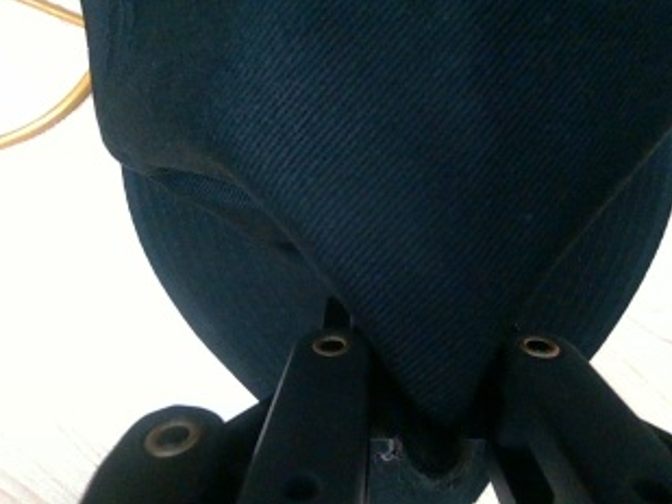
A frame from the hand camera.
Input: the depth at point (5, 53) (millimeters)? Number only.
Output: 216
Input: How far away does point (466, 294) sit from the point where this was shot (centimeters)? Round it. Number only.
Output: 8
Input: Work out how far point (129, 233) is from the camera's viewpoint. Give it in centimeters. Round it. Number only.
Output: 22
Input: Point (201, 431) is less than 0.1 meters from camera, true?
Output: Yes.
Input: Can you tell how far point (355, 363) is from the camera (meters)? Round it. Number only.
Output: 0.07
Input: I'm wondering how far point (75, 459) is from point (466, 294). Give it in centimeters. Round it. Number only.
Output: 23
